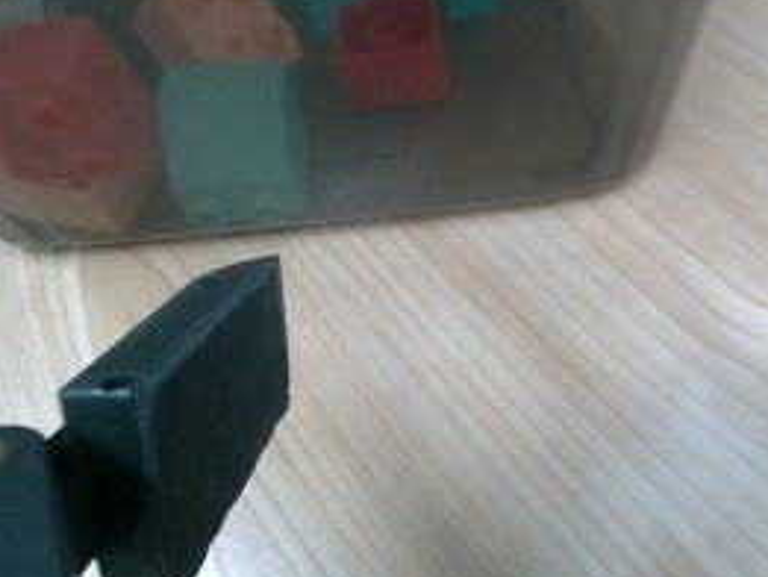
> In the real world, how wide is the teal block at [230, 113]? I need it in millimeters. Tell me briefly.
Probably around 34 millimeters.
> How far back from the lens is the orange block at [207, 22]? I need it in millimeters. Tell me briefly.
Roughly 125 millimeters from the viewpoint.
